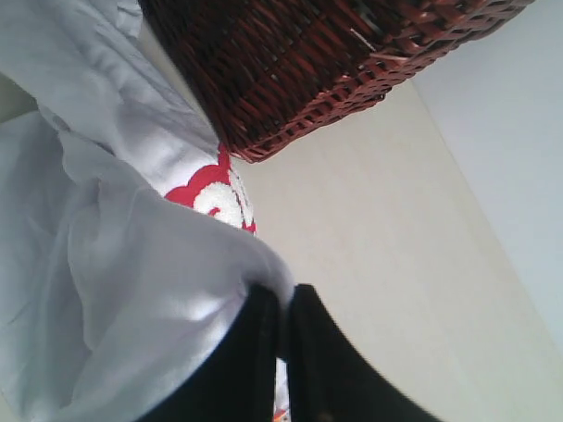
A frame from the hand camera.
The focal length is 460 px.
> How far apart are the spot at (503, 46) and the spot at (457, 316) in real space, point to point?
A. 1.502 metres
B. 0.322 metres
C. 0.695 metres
B. 0.322 metres
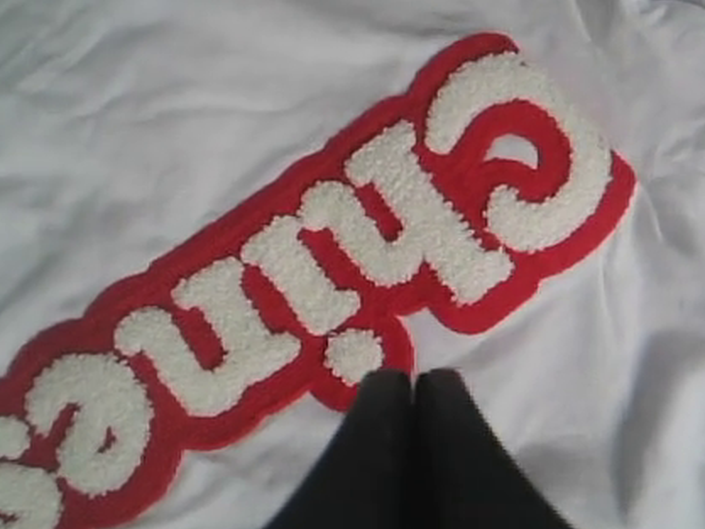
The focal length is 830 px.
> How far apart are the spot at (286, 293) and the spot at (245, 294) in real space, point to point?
0.013 metres
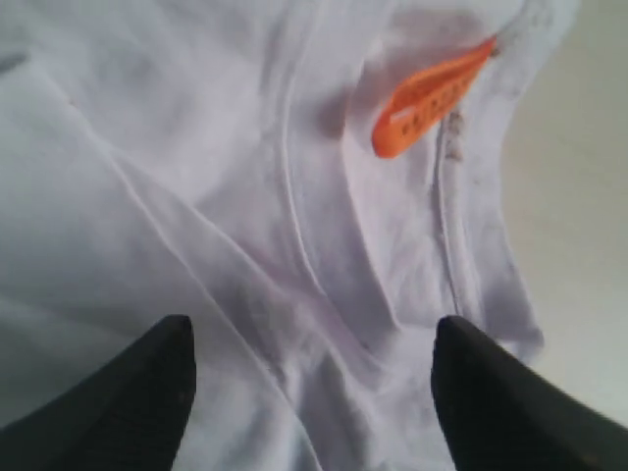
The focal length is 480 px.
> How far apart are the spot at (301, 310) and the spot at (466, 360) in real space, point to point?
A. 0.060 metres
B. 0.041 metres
A. 0.060 metres
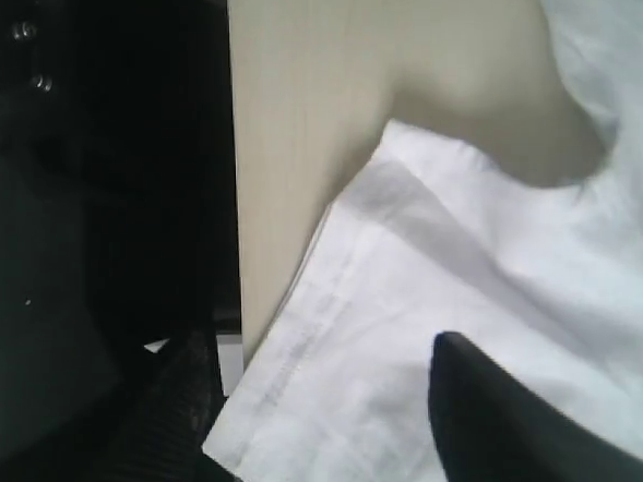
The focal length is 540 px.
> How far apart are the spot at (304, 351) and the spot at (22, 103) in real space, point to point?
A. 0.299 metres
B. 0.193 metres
B. 0.193 metres
